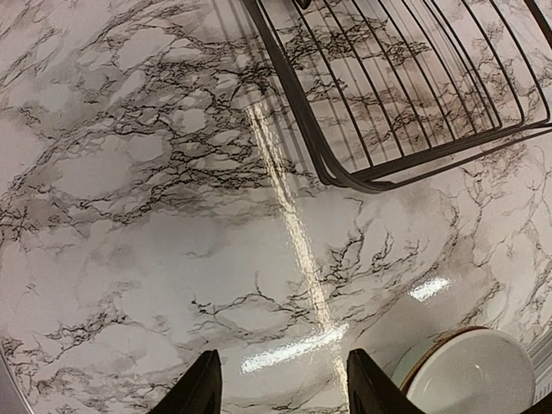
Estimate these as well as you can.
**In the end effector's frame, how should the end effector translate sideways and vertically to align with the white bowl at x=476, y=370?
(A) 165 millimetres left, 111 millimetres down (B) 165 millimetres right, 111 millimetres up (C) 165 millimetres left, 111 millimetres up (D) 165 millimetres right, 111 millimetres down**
D

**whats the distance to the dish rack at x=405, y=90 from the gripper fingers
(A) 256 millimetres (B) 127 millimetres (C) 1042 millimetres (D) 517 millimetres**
A

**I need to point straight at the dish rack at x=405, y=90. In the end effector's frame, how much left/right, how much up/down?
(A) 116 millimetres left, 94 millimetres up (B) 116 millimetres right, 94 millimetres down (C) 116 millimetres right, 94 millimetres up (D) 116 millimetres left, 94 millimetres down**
C

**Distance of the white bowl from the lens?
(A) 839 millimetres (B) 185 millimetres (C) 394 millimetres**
B

